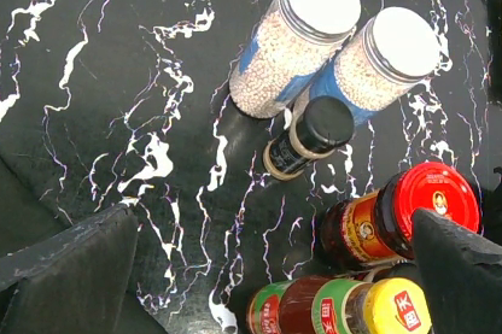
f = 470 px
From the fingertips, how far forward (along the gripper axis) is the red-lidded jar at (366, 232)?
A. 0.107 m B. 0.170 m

A.

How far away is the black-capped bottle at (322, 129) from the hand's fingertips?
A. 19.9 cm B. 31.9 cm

A.

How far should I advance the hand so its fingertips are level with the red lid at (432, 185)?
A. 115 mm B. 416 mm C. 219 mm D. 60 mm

A.

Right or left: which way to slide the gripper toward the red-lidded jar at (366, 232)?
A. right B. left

A.

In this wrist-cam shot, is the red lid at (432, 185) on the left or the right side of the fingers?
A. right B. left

A.

